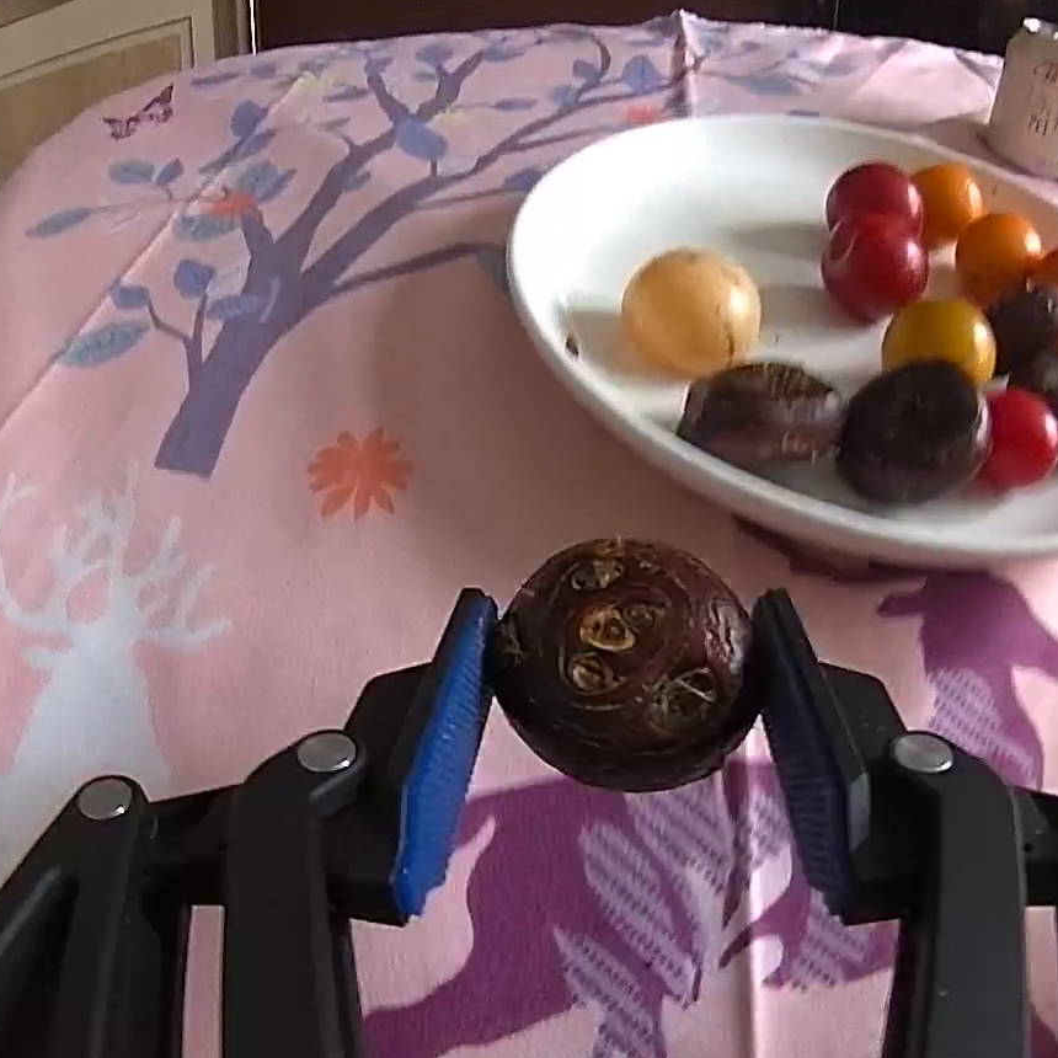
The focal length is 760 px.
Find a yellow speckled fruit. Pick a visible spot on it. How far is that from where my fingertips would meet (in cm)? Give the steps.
Where the fingertips would meet: at (620, 622), depth ~ 13.1 cm
Yellow speckled fruit: at (690, 310), depth ~ 22.2 cm
Ahead = object depth - fingertip depth = 22.2 - 13.1 = 9.1 cm
Right of the fingertips ~ 2.1 cm
Down from the fingertips ~ -6.9 cm
Distance = sqrt(ahead**2 + right**2 + down**2) = sqrt(9.1**2 + 2.1**2 + (-6.9)**2) = 11.6 cm
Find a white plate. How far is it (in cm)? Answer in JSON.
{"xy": [731, 182], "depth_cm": 32.4}
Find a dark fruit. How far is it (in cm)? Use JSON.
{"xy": [615, 655], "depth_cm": 10.2}
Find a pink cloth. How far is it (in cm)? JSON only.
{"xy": [191, 443], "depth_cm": 21.8}
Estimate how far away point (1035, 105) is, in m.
0.377
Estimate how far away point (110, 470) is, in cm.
20.6
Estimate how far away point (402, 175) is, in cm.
34.4
